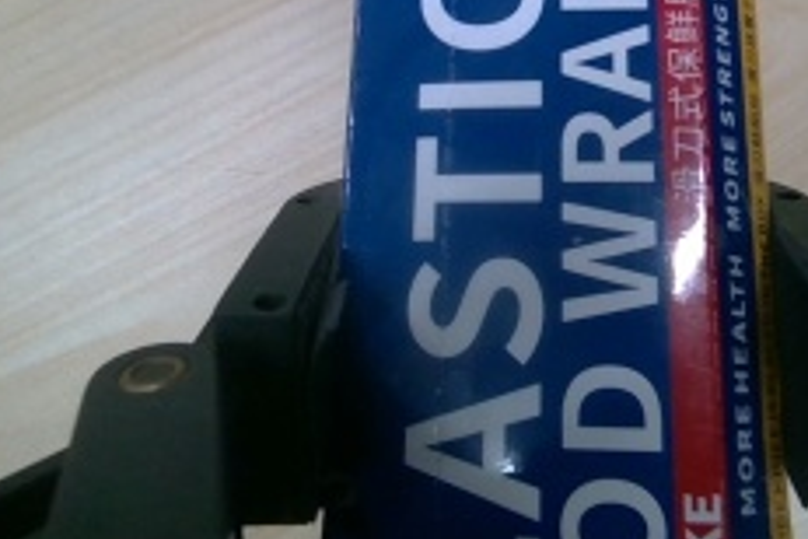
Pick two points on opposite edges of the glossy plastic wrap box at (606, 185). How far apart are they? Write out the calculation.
Actual size ≈ 4.7 cm
Opposite edges: (348, 185), (760, 185)
Size in the image = 760 - 348 = 412 px
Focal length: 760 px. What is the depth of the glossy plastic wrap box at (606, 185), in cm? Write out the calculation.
Distance = focal length · actual size / size in the image = 760 · 4.7 / 412 = 8.7 cm
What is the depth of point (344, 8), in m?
0.218
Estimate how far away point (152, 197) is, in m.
0.208
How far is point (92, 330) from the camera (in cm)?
20.4
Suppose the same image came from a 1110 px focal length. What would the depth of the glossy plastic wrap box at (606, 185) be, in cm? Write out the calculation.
Distance = focal length · actual size / size in the image = 1110 · 4.7 / 412 = 12.7 cm
